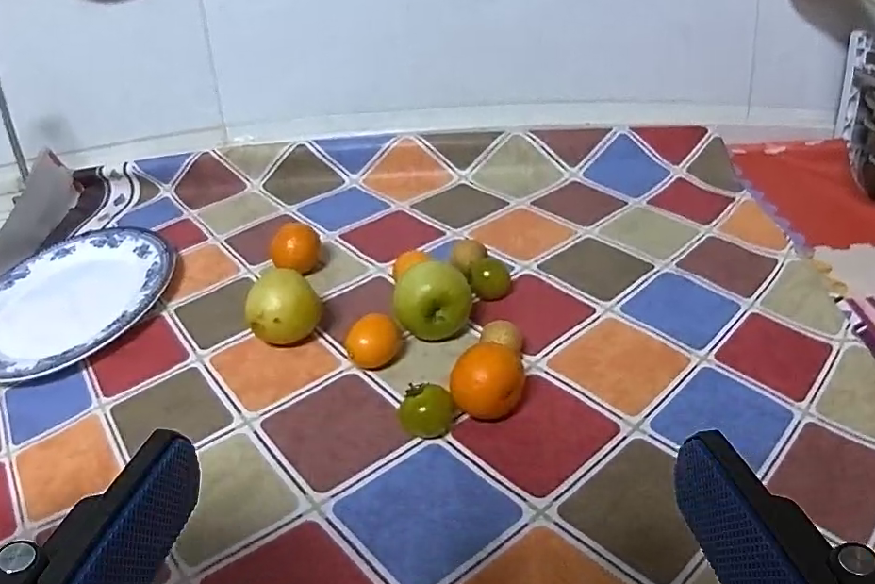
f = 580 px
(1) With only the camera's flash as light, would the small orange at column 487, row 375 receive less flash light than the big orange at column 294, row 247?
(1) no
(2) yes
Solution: 1
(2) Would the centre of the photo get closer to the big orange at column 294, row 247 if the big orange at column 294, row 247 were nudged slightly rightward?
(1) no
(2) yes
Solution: 2
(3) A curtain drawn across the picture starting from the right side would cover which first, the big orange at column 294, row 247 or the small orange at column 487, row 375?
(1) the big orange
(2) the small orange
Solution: 2
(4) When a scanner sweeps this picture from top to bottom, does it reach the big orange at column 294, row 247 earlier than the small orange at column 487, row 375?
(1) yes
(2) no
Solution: 1
